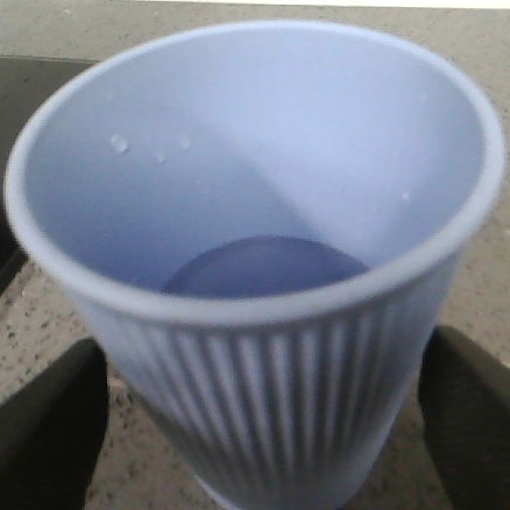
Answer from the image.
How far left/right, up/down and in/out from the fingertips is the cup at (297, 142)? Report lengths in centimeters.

0.7 centimetres to the right / 4.2 centimetres up / 2.7 centimetres forward

